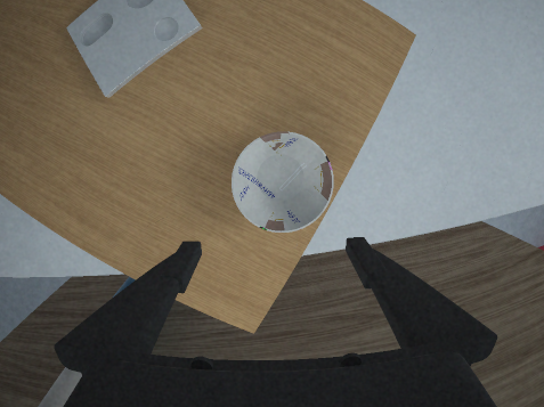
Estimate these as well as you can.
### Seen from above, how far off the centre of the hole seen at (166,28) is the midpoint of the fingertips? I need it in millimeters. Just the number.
199

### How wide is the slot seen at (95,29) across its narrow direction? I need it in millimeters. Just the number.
26

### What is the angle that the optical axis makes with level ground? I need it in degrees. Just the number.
76

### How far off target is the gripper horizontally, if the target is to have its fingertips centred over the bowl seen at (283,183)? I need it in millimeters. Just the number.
18

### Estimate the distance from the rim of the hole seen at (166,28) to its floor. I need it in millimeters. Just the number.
4

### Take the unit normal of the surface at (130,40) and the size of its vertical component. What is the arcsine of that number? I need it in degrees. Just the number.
90

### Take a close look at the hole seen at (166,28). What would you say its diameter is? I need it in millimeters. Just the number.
28

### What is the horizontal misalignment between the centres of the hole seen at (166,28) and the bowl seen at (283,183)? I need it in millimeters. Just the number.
203

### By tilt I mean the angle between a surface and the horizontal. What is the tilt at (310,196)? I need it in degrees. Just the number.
51

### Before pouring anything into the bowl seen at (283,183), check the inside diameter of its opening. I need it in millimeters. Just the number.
95

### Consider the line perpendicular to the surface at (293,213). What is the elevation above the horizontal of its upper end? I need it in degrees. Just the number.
37

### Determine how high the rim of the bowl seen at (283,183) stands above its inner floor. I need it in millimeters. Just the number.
34

